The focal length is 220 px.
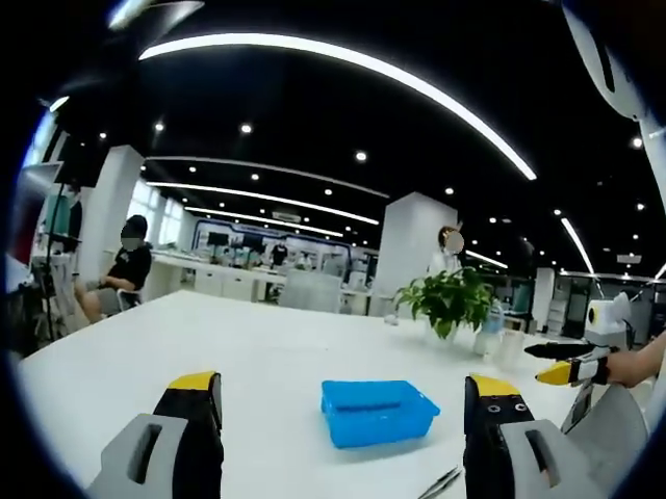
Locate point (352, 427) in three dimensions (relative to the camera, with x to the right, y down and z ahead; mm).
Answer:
(10, 201, 228)

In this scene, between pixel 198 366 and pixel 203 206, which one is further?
pixel 203 206

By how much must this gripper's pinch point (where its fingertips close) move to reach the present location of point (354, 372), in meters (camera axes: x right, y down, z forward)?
(0.022, 0.195, 0.388)

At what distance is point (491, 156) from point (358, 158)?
1.875 metres

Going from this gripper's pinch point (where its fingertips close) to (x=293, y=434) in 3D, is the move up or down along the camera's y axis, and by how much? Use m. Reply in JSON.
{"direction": "down", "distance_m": 0.176}

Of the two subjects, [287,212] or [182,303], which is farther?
[287,212]

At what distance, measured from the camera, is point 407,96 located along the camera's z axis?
1.629m

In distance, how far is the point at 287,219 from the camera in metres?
4.971

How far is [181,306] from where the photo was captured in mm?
689

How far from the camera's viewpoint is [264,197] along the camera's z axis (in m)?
4.595

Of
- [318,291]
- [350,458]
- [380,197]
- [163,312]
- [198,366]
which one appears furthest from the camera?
[380,197]

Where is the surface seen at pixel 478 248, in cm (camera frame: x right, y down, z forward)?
(317.1, -50.3, 450.6)

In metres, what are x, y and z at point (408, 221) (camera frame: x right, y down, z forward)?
(1.027, -0.771, 3.355)

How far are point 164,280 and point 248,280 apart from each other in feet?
4.886

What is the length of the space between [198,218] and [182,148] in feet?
10.901

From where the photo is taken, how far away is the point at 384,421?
0.239 m

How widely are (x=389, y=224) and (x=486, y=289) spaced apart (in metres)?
3.299

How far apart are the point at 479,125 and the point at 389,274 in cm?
267.4

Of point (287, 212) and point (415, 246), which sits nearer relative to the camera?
point (415, 246)

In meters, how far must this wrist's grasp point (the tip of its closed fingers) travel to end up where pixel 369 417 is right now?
0.279

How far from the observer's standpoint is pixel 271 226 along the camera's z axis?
5.058 m

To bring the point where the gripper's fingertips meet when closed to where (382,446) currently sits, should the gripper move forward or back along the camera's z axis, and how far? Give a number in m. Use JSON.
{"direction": "forward", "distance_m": 0.125}

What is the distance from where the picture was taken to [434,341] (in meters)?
0.810

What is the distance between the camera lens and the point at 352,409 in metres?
0.333

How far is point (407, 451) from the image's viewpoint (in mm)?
227

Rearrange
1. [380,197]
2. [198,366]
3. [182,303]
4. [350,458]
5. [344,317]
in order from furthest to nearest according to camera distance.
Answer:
1. [380,197]
2. [344,317]
3. [182,303]
4. [198,366]
5. [350,458]

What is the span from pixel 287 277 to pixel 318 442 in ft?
5.072
